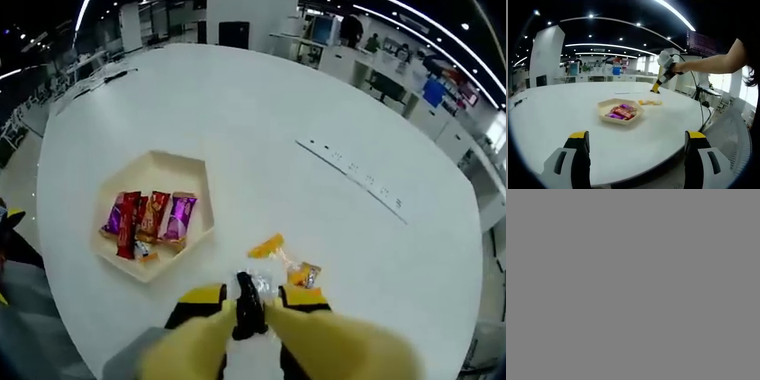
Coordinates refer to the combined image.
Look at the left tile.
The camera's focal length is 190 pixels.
Can you measure the white round table at x=264, y=96 to the long thin strip at x=354, y=179 in mm? Roughly is fine. 339 mm
Can you measure the beige hexagonal tray at x=163, y=162 to the spot at x=301, y=38 in mm? Roughly is fine. 2350 mm
Can you measure the spot at x=231, y=237 to the spot at x=272, y=69 in mm? Roughly is fine. 716 mm
Can you measure the spot at x=340, y=52 to the spot at x=375, y=95 in mm? Roughly is fine. 1217 mm
Can you measure the spot at x=133, y=128 to the spot at x=271, y=76 in mm? Roughly is fine. 502 mm
Can you tell me whether the spot at x=301, y=38 or the beige hexagonal tray at x=163, y=162 is closer to the camera? the beige hexagonal tray at x=163, y=162
